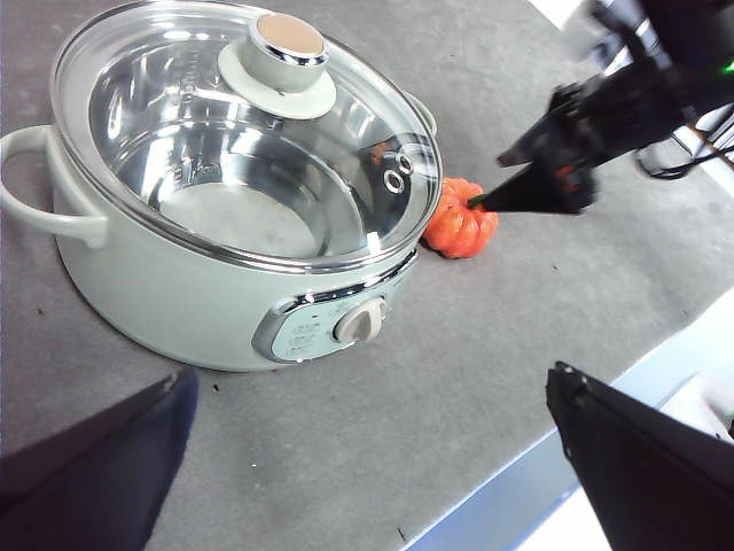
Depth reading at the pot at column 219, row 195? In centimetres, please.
Approximately 44.8 cm
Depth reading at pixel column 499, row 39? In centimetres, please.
Approximately 89.6 cm
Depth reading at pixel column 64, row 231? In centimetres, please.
Approximately 26.4 cm
